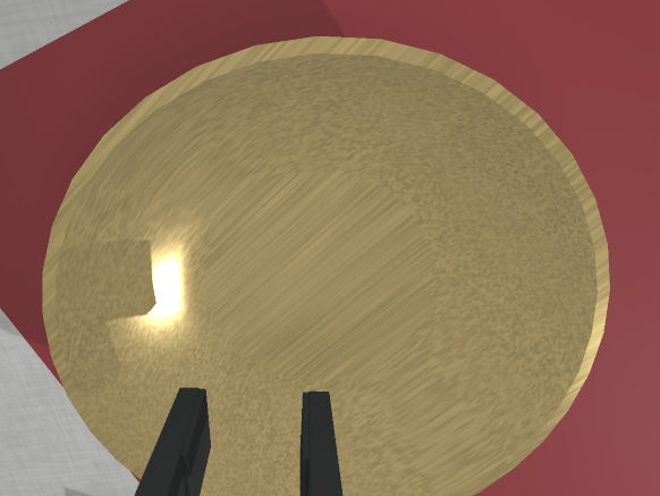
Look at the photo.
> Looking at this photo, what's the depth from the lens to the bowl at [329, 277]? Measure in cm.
14.1
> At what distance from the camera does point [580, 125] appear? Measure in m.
0.135
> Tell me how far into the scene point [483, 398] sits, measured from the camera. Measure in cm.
13.8
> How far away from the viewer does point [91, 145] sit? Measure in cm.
12.4
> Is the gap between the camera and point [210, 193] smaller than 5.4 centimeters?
no
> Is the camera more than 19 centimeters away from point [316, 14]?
no
